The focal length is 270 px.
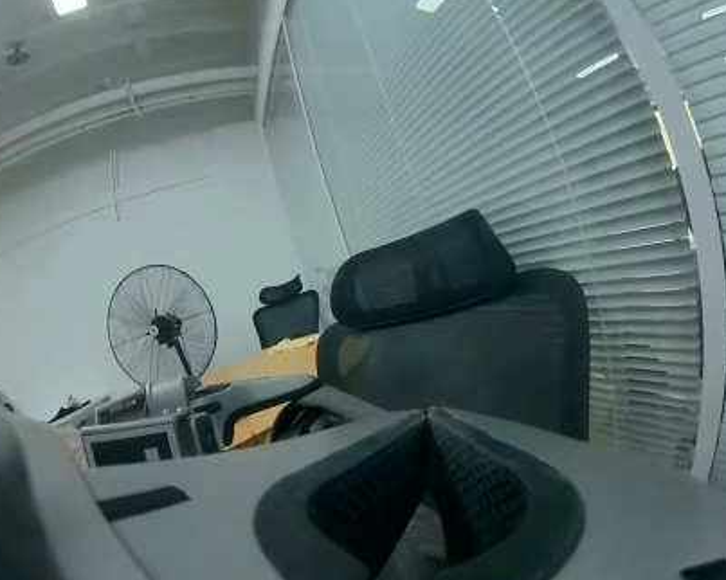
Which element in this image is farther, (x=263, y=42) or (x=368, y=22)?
(x=263, y=42)

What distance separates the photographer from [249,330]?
2.11m

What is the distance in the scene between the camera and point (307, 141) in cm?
118.8

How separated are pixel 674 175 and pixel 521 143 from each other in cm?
24.0

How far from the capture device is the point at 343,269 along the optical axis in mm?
570

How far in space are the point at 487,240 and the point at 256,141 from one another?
2384mm

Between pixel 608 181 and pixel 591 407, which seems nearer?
pixel 608 181

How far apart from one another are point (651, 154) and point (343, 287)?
0.56 metres

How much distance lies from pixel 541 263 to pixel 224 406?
0.48 m

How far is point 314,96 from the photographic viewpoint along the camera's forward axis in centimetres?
98.9

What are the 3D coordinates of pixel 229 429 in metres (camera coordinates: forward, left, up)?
(0.206, 0.110, -0.110)

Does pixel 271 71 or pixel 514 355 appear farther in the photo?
pixel 271 71

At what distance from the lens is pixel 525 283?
1.236 feet

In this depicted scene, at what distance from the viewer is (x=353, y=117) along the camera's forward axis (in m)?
0.79

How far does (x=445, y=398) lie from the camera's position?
411 mm

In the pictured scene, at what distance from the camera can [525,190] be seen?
0.38 m

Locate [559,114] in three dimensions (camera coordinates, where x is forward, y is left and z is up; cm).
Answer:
(28.1, -27.2, 26.0)

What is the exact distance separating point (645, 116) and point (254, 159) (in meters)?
2.47

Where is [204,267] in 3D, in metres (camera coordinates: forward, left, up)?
(2.049, 1.221, 0.157)

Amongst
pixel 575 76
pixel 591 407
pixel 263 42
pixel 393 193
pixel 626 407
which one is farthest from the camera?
pixel 263 42

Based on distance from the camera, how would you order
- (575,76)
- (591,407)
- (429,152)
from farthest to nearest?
(429,152)
(591,407)
(575,76)

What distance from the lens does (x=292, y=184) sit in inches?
63.99

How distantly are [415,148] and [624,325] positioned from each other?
57.2cm
